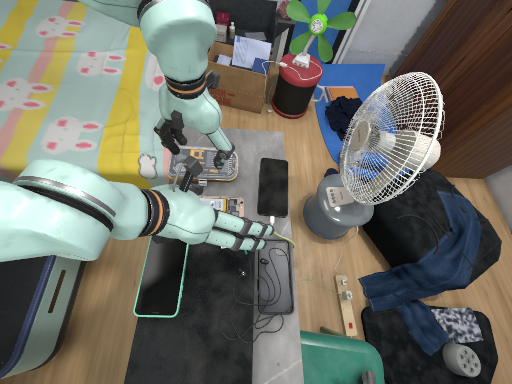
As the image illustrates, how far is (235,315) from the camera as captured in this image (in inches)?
17.57

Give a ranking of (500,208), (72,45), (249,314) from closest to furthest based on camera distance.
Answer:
(249,314) < (72,45) < (500,208)

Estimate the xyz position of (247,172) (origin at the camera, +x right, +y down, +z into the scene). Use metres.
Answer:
(-0.022, -0.051, 0.612)

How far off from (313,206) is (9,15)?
1.90 m

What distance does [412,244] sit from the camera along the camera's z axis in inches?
39.70

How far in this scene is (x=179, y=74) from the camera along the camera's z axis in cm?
31.3

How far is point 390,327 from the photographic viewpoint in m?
1.04

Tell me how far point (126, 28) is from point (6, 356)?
1.54m

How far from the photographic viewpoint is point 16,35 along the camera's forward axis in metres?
1.20

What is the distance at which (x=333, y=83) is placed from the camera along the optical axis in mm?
1752

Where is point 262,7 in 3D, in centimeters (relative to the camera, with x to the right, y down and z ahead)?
(4.0, -113.1, 144.0)

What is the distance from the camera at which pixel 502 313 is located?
1.16 metres

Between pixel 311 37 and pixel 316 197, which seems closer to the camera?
pixel 316 197

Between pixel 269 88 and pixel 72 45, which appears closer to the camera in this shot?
pixel 72 45

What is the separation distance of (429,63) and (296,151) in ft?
3.04

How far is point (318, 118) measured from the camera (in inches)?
62.04

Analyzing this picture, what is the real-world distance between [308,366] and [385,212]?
744 mm

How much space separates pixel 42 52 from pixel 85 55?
18.9 cm

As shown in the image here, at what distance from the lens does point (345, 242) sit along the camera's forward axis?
1.22 meters

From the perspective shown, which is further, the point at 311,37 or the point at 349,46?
the point at 349,46

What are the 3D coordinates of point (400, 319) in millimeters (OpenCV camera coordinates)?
(652, 575, 1060)

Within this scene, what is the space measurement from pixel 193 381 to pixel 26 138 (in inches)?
44.71

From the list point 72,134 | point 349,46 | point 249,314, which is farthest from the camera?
point 349,46
